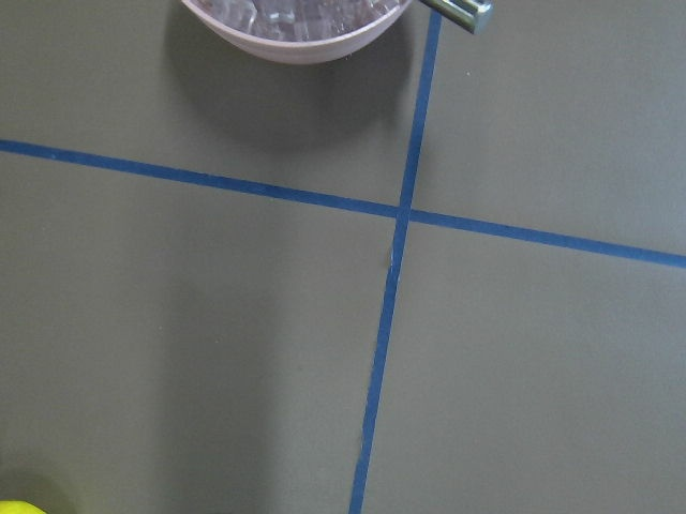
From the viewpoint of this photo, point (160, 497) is 392 mm away.
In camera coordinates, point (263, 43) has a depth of 322 mm.
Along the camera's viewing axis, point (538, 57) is 420 mm out.
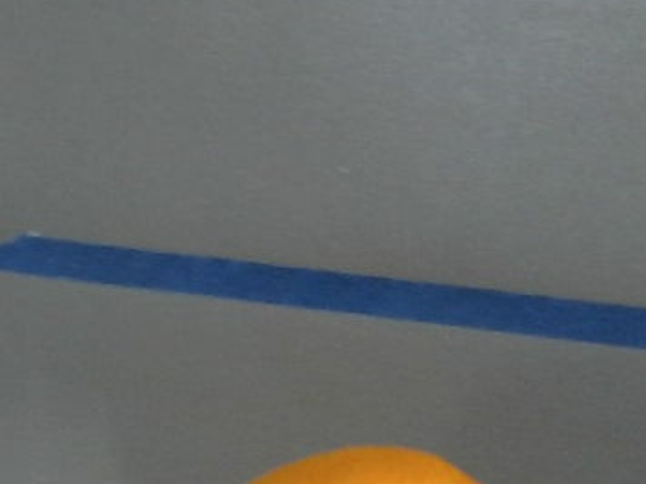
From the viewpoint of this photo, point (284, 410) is 208 mm away.
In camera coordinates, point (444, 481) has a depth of 159 mm.
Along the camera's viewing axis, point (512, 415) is 208 mm out.
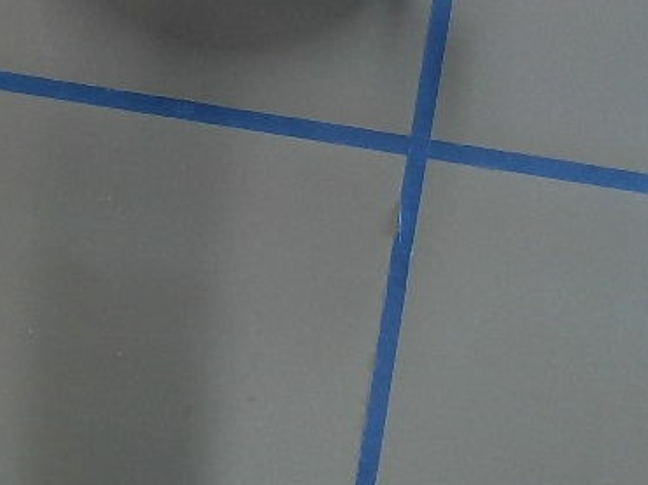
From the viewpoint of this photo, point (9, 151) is 402 mm away.
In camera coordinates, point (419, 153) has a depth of 417 mm.
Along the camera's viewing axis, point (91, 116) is 405 mm out.
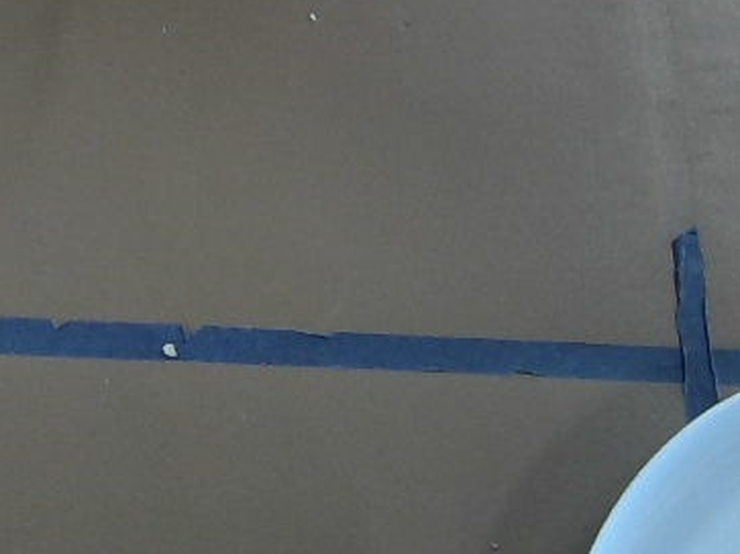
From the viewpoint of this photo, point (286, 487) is 232 mm away.
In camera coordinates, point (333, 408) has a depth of 240 mm.
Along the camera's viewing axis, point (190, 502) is 229 mm out.
